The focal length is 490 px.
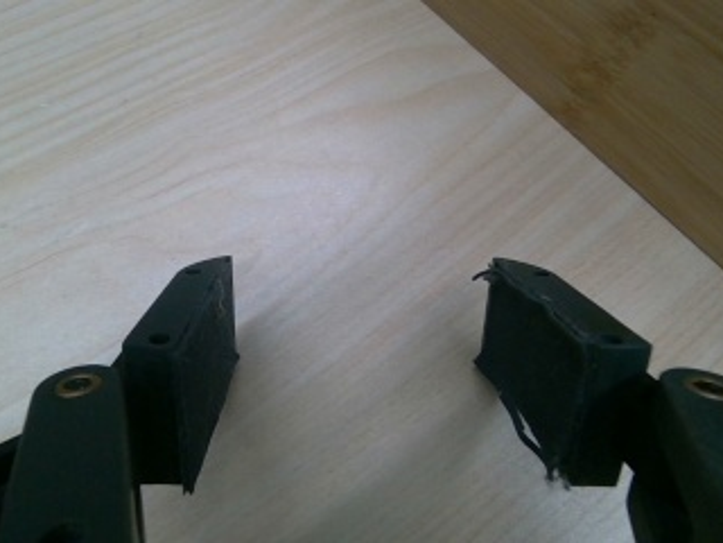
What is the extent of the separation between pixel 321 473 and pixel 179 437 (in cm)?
4.1

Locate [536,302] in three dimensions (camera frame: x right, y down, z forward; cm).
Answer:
(2.7, 0.5, 7.9)

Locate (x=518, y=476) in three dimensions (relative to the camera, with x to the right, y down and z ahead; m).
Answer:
(0.031, 0.041, 0.100)

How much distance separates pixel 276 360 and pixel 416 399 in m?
0.031

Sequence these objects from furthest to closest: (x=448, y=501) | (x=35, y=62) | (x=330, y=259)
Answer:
(x=35, y=62) → (x=330, y=259) → (x=448, y=501)

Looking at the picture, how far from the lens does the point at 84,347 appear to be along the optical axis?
0.104 m

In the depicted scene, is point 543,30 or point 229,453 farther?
point 543,30

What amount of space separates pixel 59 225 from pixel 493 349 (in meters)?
0.106

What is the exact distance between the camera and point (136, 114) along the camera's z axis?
0.133m

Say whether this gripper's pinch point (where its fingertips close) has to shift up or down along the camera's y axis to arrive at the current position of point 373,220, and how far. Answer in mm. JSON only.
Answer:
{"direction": "up", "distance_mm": 20}

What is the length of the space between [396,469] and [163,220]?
7.9 centimetres

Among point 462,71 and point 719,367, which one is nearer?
point 719,367

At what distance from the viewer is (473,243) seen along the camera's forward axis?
4.83 inches

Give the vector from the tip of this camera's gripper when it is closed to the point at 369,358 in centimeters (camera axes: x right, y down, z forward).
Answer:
(0.2, 1.2, -0.6)

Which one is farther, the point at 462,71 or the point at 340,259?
the point at 462,71

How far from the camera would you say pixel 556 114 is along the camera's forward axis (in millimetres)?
139

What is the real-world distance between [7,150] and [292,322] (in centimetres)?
9.3

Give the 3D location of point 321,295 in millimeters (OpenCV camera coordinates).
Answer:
(-9, 6, 114)

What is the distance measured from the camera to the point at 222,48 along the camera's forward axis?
14.6cm

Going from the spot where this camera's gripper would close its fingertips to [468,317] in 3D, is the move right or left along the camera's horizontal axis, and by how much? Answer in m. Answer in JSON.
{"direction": "right", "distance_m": 0.024}

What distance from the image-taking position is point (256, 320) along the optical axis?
0.360 feet

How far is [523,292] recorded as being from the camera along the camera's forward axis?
0.271ft

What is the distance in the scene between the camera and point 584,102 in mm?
131

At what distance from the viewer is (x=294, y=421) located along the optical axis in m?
0.101

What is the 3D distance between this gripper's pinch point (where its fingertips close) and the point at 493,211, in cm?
4.2

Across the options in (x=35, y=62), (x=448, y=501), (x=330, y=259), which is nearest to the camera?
(x=448, y=501)
